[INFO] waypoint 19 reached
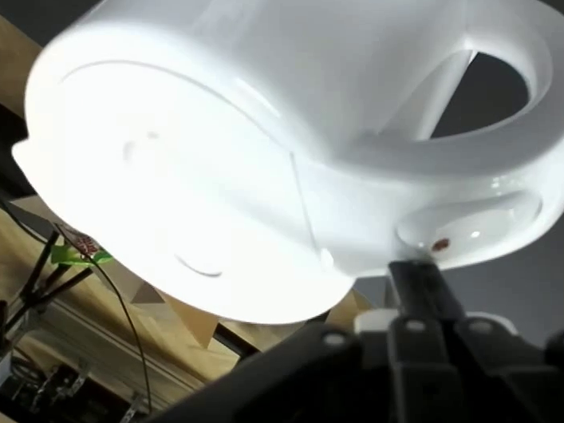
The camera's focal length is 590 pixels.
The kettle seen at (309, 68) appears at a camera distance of 16.4 centimetres.
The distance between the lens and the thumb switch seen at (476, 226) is 15.6 centimetres.
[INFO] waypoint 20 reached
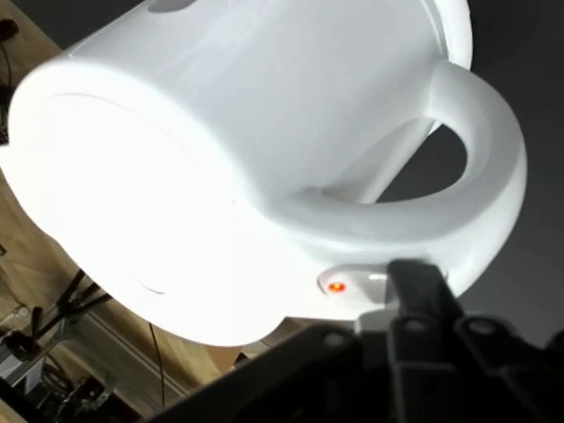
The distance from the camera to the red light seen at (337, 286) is 16.8 centimetres.
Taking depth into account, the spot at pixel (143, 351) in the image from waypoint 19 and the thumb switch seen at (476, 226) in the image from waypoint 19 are 270.6 centimetres apart.
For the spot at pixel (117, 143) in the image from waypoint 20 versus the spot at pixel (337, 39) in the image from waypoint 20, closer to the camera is the spot at pixel (117, 143) in the image from waypoint 20.
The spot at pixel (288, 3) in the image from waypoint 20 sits 20.6 centimetres from the camera.
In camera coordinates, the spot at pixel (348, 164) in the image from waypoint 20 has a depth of 19.9 centimetres.
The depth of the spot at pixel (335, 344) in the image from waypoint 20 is 11.7 centimetres.
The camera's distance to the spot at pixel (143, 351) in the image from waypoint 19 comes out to 269.4 centimetres.
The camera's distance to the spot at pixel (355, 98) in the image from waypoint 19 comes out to 17.3 centimetres.
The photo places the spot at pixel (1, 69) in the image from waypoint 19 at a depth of 176.1 centimetres.
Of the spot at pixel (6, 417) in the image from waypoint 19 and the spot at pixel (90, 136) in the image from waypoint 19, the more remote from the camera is the spot at pixel (6, 417) in the image from waypoint 19.
